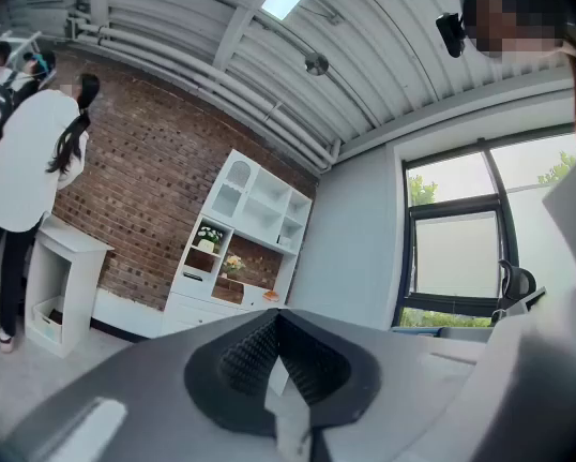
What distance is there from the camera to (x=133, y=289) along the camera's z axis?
38.79 inches

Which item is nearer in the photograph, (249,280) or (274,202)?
(249,280)

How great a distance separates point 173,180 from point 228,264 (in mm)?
931

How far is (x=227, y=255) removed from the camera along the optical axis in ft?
4.992

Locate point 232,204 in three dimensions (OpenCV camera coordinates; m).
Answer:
(-0.455, -0.223, 1.282)

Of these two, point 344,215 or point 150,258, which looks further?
point 344,215

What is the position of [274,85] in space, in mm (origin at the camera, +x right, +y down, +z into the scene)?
(-135, -1705, 1508)

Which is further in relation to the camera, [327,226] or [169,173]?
[327,226]

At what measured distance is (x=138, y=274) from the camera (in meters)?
1.030

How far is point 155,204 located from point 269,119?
1461 millimetres

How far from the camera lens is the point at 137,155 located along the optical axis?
1.049 m

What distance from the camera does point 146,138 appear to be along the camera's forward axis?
108.6 centimetres

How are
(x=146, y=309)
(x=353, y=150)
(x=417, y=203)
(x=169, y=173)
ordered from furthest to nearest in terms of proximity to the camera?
(x=353, y=150)
(x=417, y=203)
(x=169, y=173)
(x=146, y=309)

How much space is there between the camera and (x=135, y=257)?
102.8 centimetres

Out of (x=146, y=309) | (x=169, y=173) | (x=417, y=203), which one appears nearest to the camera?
(x=146, y=309)

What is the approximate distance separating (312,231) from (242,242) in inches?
37.01

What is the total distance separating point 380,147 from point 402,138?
28.8cm

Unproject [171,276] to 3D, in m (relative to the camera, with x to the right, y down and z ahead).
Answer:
(-1.020, 0.400, 1.202)

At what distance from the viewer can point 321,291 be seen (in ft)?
5.371

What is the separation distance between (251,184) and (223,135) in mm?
785

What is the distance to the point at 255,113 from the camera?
1.520 m

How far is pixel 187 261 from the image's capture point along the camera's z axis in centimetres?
129.5

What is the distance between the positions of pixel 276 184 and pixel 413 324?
1.873 metres
